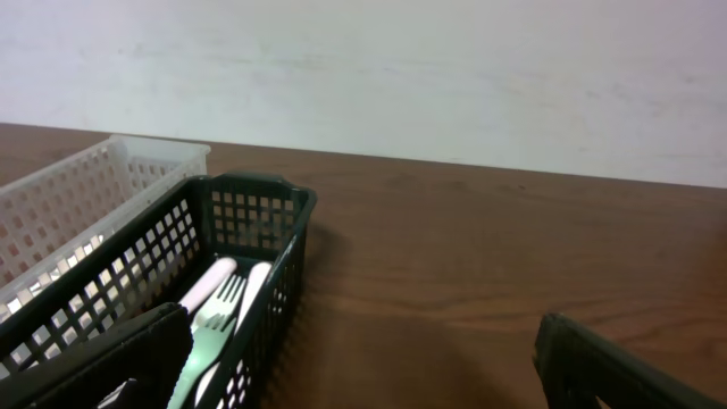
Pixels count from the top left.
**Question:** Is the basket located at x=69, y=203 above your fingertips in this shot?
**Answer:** yes

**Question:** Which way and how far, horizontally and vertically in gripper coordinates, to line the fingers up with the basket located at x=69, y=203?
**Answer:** left by 284 mm and down by 77 mm

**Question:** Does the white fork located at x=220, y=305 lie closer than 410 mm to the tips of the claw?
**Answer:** yes

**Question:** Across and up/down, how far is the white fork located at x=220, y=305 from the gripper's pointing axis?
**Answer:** left by 120 mm and down by 139 mm

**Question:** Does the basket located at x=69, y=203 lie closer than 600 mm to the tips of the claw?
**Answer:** yes

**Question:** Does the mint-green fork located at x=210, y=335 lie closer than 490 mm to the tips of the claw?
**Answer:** yes

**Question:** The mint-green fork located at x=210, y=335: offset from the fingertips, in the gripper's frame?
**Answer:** left by 115 mm, down by 137 mm and forward by 139 mm

